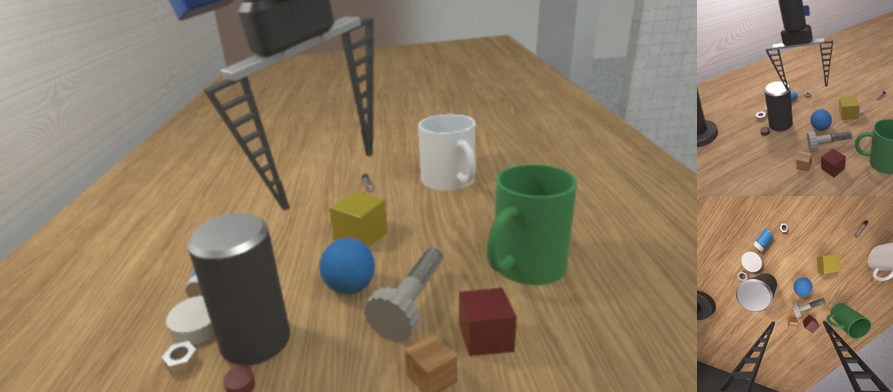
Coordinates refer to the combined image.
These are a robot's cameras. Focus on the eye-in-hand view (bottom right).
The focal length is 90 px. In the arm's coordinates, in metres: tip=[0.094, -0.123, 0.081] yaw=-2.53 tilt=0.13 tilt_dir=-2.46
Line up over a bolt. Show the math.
Bolt: at (807, 306)
Where the gripper would land: (791, 295)
Error right in the picture: about 0.047 m
Error up in the picture: about -0.029 m
Picture right, in the arm's axes = (cos(yaw), sin(yaw)) = (cos(-2.53), sin(-2.53)) = (-0.819, -0.574)
Picture up, in the arm's axes = (-sin(yaw), cos(yaw)) = (0.574, -0.819)
Move = error right * picture right + error up * picture up = 0.047 * (-0.819, -0.574) + (-0.029) * (0.574, -0.819) = (-0.055, -0.003) m
Target = tip + move = (0.094, -0.123) + (-0.055, -0.003) = (0.039, -0.126) m
Distance to move = sqrt((-0.055)^2 + (-0.003)^2) = 0.055 m
Lined up before moving (within 0.02 m)? 0.055 >= 0.02, so no
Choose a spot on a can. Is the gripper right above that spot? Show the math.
Can: at (757, 292)
Where the gripper would land: (791, 295)
Error right in the picture: about -0.072 m
Error up in the picture: about 0.052 m
Picture right, in the arm's axes = (cos(yaw), sin(yaw)) = (cos(-2.53), sin(-2.53)) = (-0.819, -0.574)
Picture up, in the arm's axes = (-sin(yaw), cos(yaw)) = (0.574, -0.819)
Move = error right * picture right + error up * picture up = -0.072 * (-0.819, -0.574) + 0.052 * (0.574, -0.819) = (0.089, -0.001) m
Target = tip + move = (0.094, -0.123) + (0.089, -0.001) = (0.183, -0.124) m
Distance to move = sqrt(0.089^2 + (-0.001)^2) = 0.089 m
Lined up (within 0.02 m)? 0.089 >= 0.02, so no
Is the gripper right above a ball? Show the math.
Ball: at (802, 286)
Where the gripper would land: (791, 295)
Error right in the picture: about 0.026 m
Error up in the picture: about 0.043 m
Picture right, in the arm's axes = (cos(yaw), sin(yaw)) = (cos(-2.53), sin(-2.53)) = (-0.819, -0.574)
Picture up, in the arm's axes = (-sin(yaw), cos(yaw)) = (0.574, -0.819)
Move = error right * picture right + error up * picture up = 0.026 * (-0.819, -0.574) + 0.043 * (0.574, -0.819) = (0.003, -0.050) m
Target = tip + move = (0.094, -0.123) + (0.003, -0.050) = (0.097, -0.173) m
Distance to move = sqrt(0.003^2 + (-0.050)^2) = 0.050 m
Lined up (within 0.02 m)? 0.050 >= 0.02, so no
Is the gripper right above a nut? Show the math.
Nut: at (740, 277)
Where the gripper would land: (791, 295)
Error right in the picture: about -0.147 m
Error up in the picture: about 0.067 m
Picture right, in the arm's axes = (cos(yaw), sin(yaw)) = (cos(-2.53), sin(-2.53)) = (-0.819, -0.574)
Picture up, in the arm's axes = (-sin(yaw), cos(yaw)) = (0.574, -0.819)
Move = error right * picture right + error up * picture up = -0.147 * (-0.819, -0.574) + 0.067 * (0.574, -0.819) = (0.159, 0.030) m
Target = tip + move = (0.094, -0.123) + (0.159, 0.030) = (0.253, -0.093) m
Distance to move = sqrt(0.159^2 + 0.030^2) = 0.162 m
Lined up (within 0.02 m)? 0.162 >= 0.02, so no
